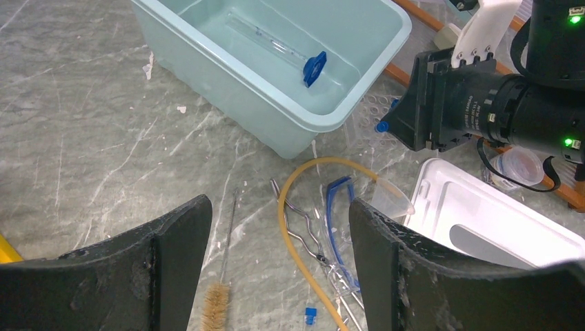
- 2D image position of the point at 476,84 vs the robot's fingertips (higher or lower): Higher
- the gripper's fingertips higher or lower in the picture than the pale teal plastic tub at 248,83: Lower
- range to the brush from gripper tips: 22.1cm
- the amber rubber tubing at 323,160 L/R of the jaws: Right
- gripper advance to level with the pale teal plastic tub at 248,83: 14.9cm
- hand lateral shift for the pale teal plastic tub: 3.5cm to the left
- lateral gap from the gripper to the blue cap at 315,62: 3.7cm to the right
